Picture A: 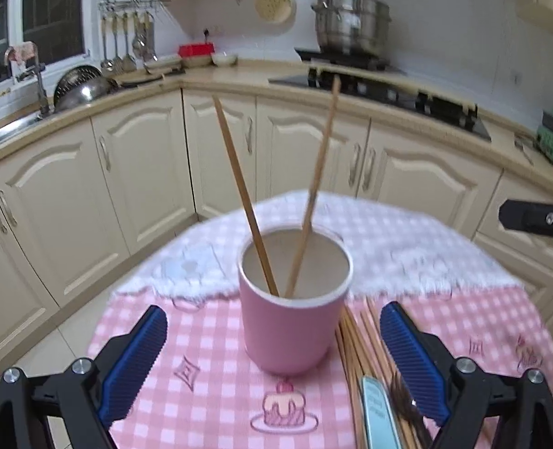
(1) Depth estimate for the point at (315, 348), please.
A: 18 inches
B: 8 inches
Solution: B
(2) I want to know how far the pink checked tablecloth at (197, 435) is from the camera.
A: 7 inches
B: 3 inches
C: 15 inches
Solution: A
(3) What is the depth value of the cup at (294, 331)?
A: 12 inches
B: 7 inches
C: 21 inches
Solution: B
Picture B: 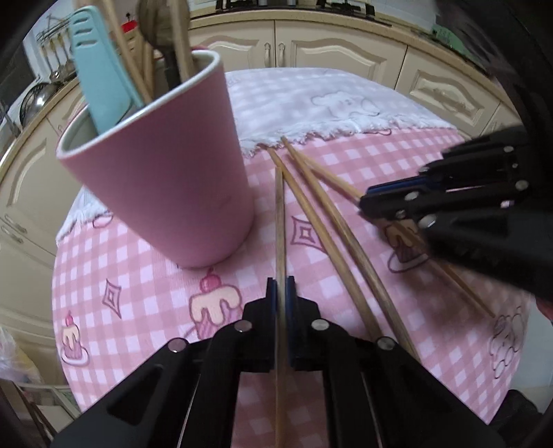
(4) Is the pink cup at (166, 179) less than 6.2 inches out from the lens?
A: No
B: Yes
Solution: B
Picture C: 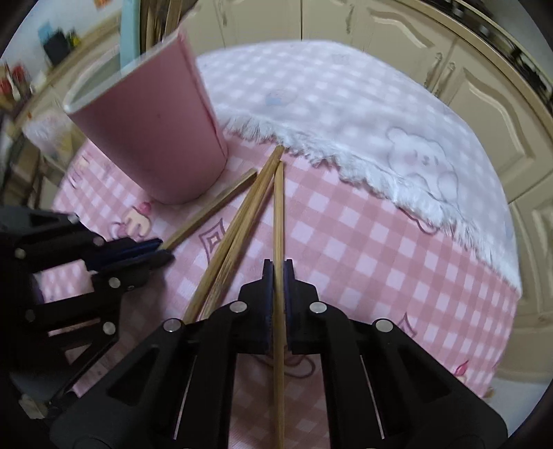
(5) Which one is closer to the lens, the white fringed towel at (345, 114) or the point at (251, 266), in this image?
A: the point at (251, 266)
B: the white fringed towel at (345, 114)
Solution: A
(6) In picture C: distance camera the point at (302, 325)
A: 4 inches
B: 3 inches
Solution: B
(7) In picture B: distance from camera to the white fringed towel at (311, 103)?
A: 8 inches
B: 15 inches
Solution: A
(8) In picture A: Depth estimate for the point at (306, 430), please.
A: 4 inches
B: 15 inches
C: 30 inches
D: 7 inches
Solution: D
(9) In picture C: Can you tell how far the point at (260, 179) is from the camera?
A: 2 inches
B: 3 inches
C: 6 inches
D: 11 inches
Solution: C
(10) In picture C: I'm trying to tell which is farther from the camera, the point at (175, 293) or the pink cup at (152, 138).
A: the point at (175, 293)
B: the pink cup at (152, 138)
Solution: A
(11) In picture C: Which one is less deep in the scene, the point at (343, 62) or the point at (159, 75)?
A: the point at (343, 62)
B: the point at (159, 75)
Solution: B
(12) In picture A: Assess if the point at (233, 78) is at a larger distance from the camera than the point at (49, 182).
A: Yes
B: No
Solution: A
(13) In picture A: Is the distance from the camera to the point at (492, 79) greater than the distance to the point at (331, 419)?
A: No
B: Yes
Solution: B
